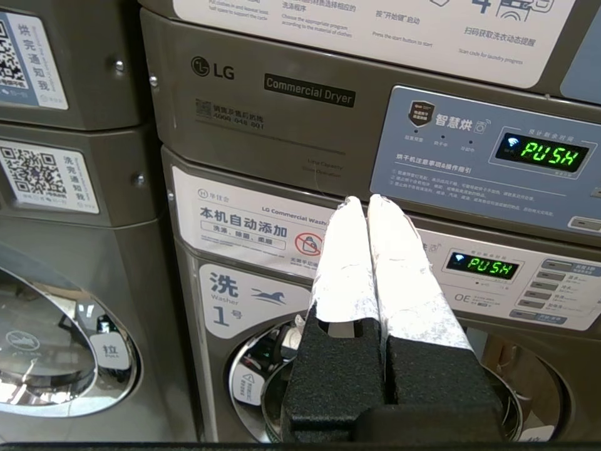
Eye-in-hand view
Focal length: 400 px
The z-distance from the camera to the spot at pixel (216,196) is 43.7 cm.
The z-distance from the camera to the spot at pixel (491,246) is 39.4 cm.
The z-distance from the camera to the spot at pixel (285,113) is 35.3 cm.
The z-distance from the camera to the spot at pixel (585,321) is 44.4 cm.
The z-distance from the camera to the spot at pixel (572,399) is 55.8 cm.
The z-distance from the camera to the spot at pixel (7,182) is 50.0 cm.
